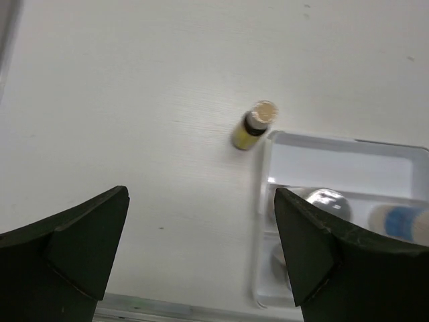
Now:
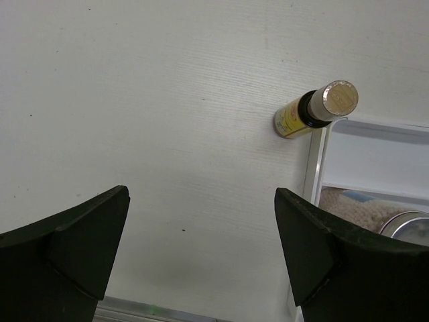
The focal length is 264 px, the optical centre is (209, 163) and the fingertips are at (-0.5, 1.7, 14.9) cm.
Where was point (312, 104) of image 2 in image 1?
[250, 117]
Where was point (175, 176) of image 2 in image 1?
[154, 183]
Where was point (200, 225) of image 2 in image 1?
[175, 224]
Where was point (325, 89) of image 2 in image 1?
[255, 106]
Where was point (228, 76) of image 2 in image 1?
[194, 103]
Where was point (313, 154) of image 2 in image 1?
[262, 162]
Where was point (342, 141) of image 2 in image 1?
[284, 152]
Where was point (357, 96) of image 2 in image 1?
[277, 111]
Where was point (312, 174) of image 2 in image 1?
[262, 177]
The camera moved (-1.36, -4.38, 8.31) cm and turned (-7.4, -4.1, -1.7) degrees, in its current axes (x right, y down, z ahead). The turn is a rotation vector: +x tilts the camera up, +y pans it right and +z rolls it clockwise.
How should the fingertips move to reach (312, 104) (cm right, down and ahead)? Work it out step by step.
Match in image 1: (250, 117)
Lens distortion: small
Without the rotation = (250, 117) rotated by (7.4, 4.1, 1.7) degrees = (273, 82)
Parallax in x = 273 - 312 = -39 px
Pixels from centre = 273 - 209 = 64 px
Depth = (focal length * move right - pixels from centre * move ahead) / parallax = (264 * (-1.36) - 64 * 8.31) / (-39) = (-359.04 - 531.84) / (-39) = -890.88 / (-39) = 22.8 cm
Right of the camera = (x - centre x) * depth / focal length = (312 - 209) * 22.8 / 264 = 8.9 cm
Down from the camera = (y - centre y) * depth / focal length = (104 - 163) * 22.8 / 264 = -5.1 cm
From the fingertips = (right, down, depth) - fingertips = (8.9, -5.1, 22.8) - (-0.5, 1.7, 14.9) = (9.4, -6.8, 7.9) cm
If I closed now, would that point be between the fingertips? no
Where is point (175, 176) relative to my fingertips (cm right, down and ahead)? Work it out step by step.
Match in image 1: (154, 183)
Lens distortion: small
Without the rotation = (154, 183) rotated by (7.4, 4.1, 1.7) degrees = (173, 147)
Parallax in y = 147 - 176 = -29 px
Pixels from centre = 147 - 163 = -16 px
Depth = (focal length * move down - pixels from centre * move ahead) / parallax = (264 * (-4.38) - (-16) * 8.31) / (-29) = (-1156.32 - (-132.96)) / (-29) = -1023.36 / (-29) = 35.3 cm
Right of the camera = (x - centre x) * depth / focal length = (175 - 209) * 35.3 / 264 = -4.5 cm
Down from the camera = (y - centre y) * depth / focal length = (176 - 163) * 35.3 / 264 = 1.7 cm
From the fingertips = (right, down, depth) - fingertips = (-4.5, 1.7, 35.3) - (-0.5, 1.7, 14.9) = (-4.0, 0.0, 20.4) cm
If I closed now, would that point be between the fingertips? no
